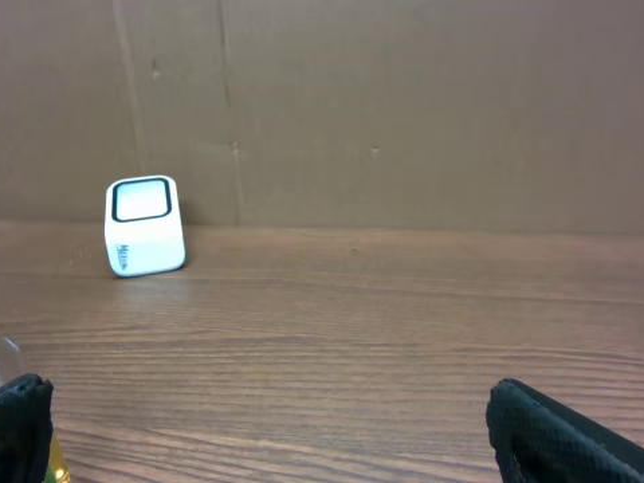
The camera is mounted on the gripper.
### How far away does the spot at pixel x=633, y=380 sit from the point where this was shot in mm? Tell me briefly.
Around 366 mm.

### What depth does the camera see the scanner at pixel x=144, y=227 at in mm? Tell me briefly.
About 496 mm from the camera.

### Roughly how far is the scanner at pixel x=144, y=227 from the spot at pixel x=507, y=152 in the actual scene in mm? Tell me briefly.
Approximately 465 mm.

### dist the spot at pixel x=247, y=287 to the spot at pixel x=439, y=105 in mm? Tell me briefly.
Best guess: 330 mm.

### How much distance separates the camera from the spot at pixel x=247, y=287 in mm? Tell me briefly.
Estimated at 490 mm.

### Range to the spot at pixel x=61, y=354 in mm? Tell me briefly.
Close to 380 mm.

### How much distance lies between the spot at pixel x=633, y=380 and the spot at pixel x=503, y=193, point to point in mm? Tell me briefly.
Looks like 294 mm.

### Given the spot at pixel x=439, y=105 and the spot at pixel x=200, y=224, return the one closer to the camera. Tell me briefly.
Looks like the spot at pixel x=439, y=105.

